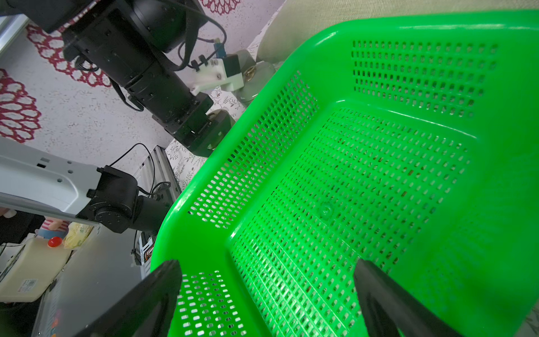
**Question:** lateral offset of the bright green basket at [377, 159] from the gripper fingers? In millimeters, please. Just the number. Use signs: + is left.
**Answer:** -137

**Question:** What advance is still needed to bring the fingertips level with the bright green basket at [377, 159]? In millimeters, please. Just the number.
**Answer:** 154

